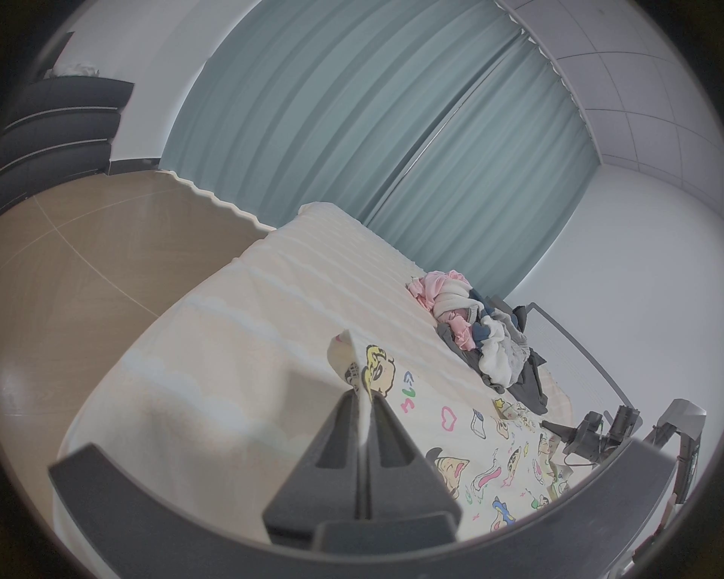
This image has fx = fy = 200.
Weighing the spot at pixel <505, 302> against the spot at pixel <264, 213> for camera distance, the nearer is the spot at pixel <264, 213>.
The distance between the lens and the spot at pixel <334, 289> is 11.6 inches.
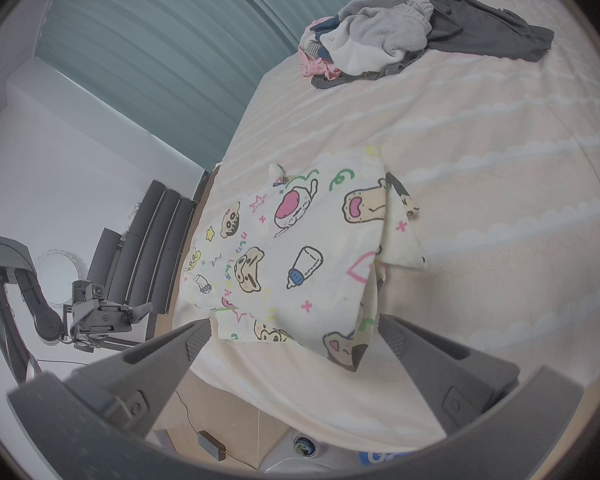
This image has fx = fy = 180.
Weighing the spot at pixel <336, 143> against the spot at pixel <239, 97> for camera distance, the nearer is the spot at pixel <336, 143>.
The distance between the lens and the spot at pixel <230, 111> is 53.4 inches.
